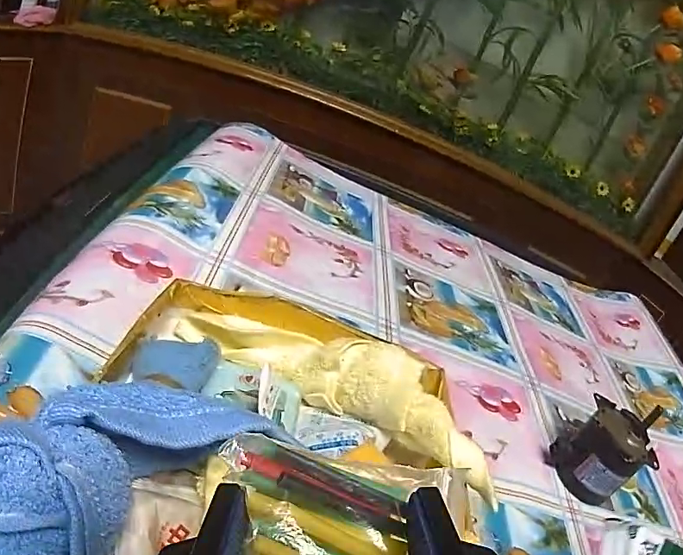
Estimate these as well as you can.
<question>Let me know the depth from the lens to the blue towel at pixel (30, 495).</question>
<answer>11.8 centimetres.</answer>
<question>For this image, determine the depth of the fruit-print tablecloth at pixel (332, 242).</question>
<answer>54.0 centimetres.</answer>
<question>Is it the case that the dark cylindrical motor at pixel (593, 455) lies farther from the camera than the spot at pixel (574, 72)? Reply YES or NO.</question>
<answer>NO.</answer>
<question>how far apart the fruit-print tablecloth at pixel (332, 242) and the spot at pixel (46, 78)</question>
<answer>115.7 centimetres.</answer>
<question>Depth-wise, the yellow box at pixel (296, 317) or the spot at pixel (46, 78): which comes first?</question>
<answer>The yellow box at pixel (296, 317).</answer>
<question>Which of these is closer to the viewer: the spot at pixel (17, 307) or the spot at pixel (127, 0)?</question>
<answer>The spot at pixel (17, 307).</answer>
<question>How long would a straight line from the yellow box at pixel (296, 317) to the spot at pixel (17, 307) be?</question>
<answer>17.9 centimetres.</answer>
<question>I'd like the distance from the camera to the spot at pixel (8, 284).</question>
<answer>30.3 centimetres.</answer>
